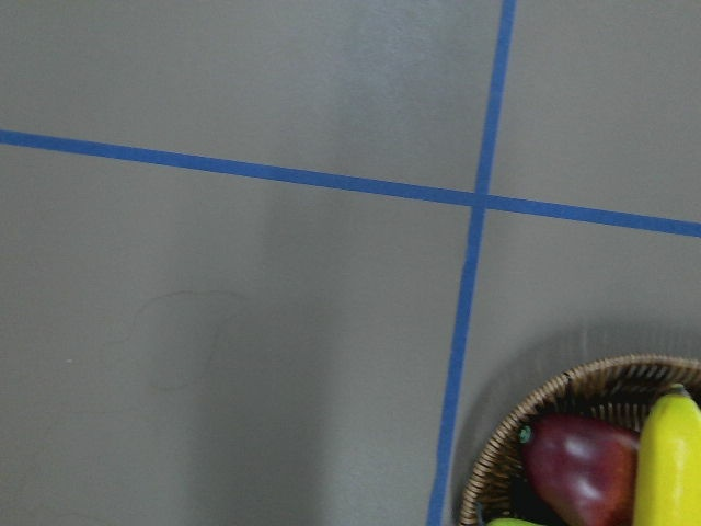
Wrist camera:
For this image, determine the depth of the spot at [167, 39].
14.8 inches.
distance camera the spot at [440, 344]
14.0 inches.
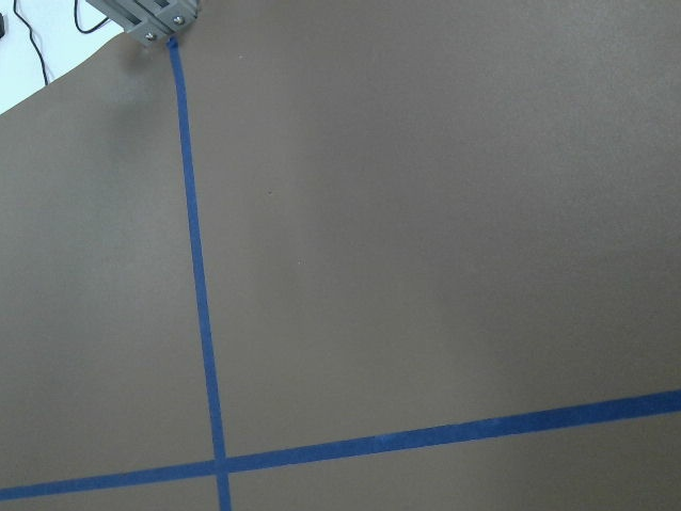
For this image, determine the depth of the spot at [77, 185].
18.6 inches.
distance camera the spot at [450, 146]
12.5 inches.
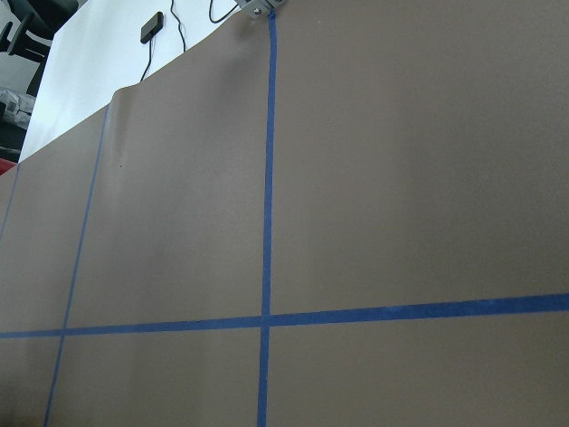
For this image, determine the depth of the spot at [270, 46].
19.5 inches.
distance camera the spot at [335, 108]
15.9 inches.
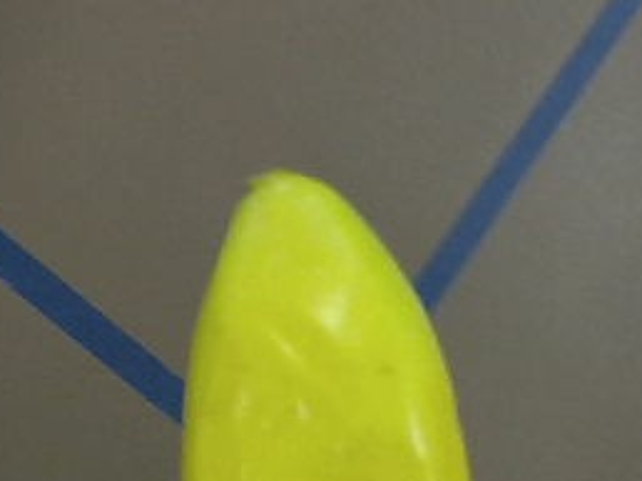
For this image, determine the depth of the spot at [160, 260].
12.4 inches.
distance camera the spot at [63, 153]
11.9 inches.
